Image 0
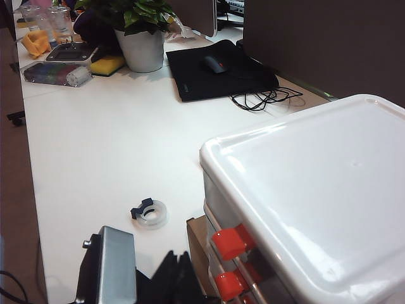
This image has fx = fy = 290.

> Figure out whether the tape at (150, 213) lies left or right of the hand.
left
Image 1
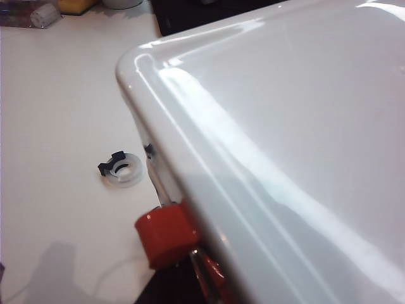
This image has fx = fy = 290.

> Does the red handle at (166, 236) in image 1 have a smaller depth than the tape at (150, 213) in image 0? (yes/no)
yes
